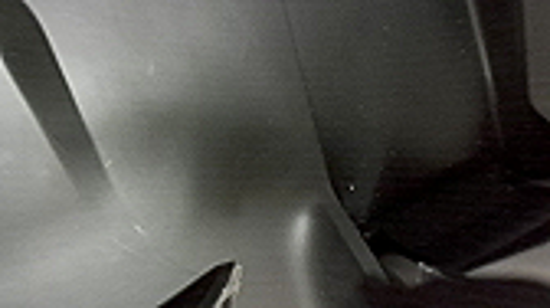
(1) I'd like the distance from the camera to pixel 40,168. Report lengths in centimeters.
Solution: Pixel 40,168 sits about 14.5 cm away.
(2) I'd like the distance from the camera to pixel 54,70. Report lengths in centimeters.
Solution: Pixel 54,70 sits about 14.1 cm away.
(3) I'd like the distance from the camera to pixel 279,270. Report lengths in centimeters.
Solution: Pixel 279,270 sits about 19.9 cm away.
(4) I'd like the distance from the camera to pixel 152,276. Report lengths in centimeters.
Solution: Pixel 152,276 sits about 17.4 cm away.
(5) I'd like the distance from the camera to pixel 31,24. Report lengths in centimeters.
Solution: Pixel 31,24 sits about 13.5 cm away.
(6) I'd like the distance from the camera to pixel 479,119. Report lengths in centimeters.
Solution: Pixel 479,119 sits about 26.5 cm away.
